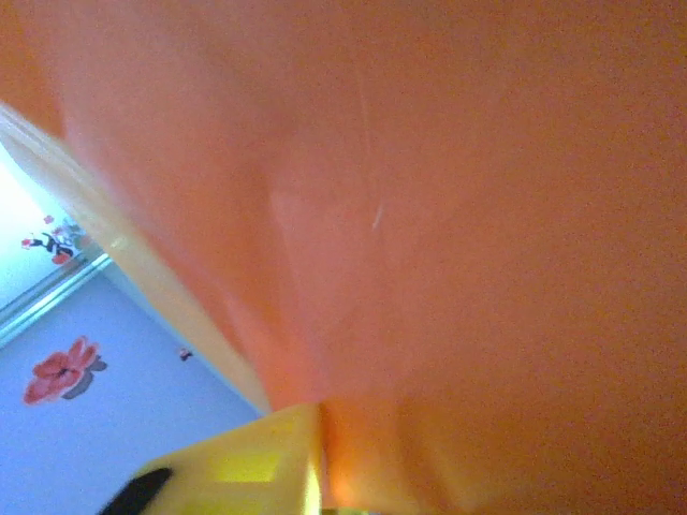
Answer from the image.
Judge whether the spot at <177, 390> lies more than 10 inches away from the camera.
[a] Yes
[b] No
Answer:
a
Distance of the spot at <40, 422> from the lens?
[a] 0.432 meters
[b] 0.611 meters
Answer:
b
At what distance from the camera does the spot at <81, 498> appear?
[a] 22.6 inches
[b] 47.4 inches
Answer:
a
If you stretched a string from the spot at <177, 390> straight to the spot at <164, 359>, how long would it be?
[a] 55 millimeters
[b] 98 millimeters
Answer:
a
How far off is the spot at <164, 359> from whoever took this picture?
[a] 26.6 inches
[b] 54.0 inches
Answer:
a
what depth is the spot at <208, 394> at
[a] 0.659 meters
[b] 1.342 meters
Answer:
a
